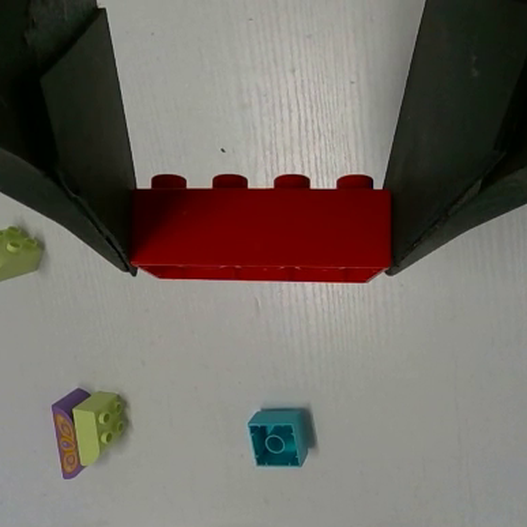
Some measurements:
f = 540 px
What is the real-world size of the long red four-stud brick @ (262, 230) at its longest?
64 millimeters
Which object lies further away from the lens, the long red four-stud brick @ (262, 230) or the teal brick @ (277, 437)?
the teal brick
